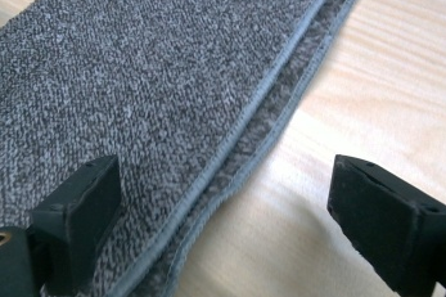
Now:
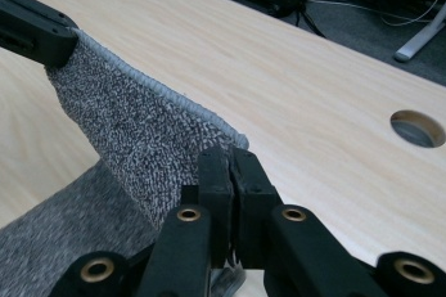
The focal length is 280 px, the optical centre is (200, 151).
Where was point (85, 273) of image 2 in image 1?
on the gripper
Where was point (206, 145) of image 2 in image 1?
moved
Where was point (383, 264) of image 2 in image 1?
on the gripper
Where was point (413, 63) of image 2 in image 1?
out of view
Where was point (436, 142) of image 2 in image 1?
out of view
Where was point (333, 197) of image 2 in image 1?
out of view
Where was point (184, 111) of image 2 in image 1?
moved
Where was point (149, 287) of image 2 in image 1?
on the gripper
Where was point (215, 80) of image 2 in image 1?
out of view
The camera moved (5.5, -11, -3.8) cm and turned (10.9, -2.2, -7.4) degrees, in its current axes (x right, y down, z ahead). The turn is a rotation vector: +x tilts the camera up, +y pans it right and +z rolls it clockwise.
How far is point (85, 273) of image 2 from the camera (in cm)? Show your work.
Same point in image 1: it moves with the camera, so can't triangulate
Depth ~ 5.7 cm
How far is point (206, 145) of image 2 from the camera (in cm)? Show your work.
Same point in image 1: it moved, so can't triangulate
Depth ~ 10.9 cm
